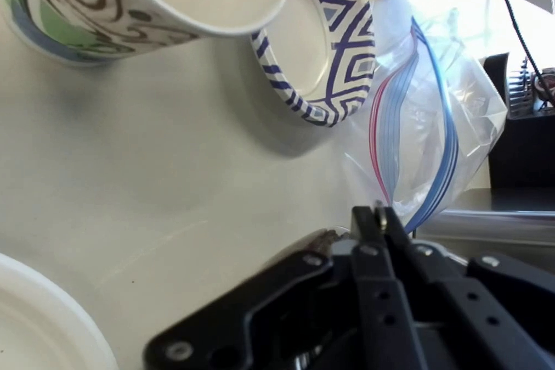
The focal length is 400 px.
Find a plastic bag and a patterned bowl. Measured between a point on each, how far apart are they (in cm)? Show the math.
Plastic bag: pixel (428, 121), depth ≈ 34.8 cm
Patterned bowl: pixel (313, 46), depth ≈ 35.2 cm
Difference across the image ≈ 11.9 cm
Depth difference = 35.2 − 34.8 = 0.4 cm
Total distance = √(difference across the image² + depth difference²) = √(11.9² + 0.4²) = 11.9 cm
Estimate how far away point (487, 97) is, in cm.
40.1
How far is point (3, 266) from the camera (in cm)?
16.8
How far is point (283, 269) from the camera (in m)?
0.116
